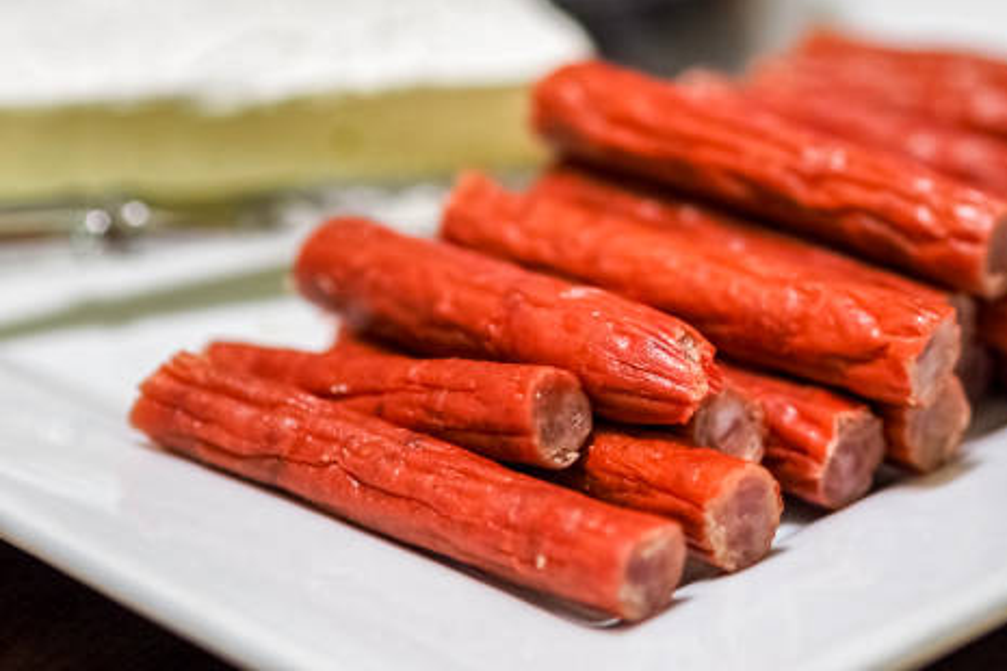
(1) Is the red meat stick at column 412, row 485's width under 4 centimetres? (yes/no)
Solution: Yes
